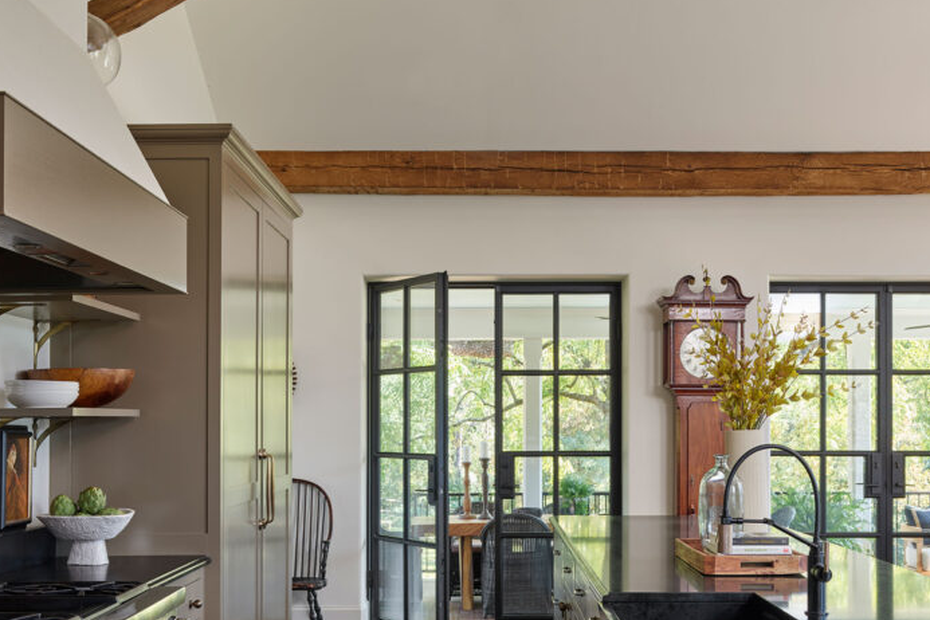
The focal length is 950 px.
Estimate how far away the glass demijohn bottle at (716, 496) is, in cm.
308.4
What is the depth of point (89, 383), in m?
3.227
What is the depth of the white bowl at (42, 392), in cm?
300.6
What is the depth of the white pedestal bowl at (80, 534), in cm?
320.7
